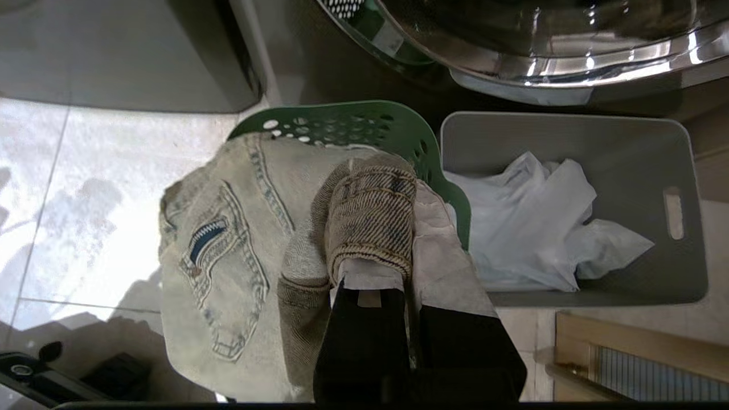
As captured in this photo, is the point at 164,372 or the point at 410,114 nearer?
the point at 410,114

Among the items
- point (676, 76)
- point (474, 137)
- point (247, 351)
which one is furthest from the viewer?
point (474, 137)

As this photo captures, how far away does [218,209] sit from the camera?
0.275m

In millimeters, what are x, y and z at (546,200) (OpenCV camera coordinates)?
(308, -10, 621)

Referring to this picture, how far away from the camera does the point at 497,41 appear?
40.6 centimetres

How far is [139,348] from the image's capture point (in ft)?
2.215

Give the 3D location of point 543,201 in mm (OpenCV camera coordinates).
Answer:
(303, -7, 623)

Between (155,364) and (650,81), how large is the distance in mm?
878

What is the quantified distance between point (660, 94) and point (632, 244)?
210mm

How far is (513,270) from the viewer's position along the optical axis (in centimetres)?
58.8

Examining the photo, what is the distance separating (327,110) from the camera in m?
0.482

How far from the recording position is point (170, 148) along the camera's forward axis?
75.1 centimetres

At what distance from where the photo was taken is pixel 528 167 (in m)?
0.647

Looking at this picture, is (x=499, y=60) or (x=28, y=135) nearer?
(x=499, y=60)

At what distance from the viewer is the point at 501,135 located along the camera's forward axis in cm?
56.2

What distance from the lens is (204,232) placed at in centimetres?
28.3

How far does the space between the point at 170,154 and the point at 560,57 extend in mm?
710

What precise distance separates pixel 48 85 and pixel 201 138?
0.836ft

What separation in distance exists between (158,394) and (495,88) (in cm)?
76.2

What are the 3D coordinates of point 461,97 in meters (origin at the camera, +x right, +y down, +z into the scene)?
(0.136, -0.154, 0.521)

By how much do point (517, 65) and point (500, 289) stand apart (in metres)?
0.359

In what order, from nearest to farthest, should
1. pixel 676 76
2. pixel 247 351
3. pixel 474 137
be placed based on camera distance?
pixel 247 351 → pixel 676 76 → pixel 474 137

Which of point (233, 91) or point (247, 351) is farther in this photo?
point (233, 91)
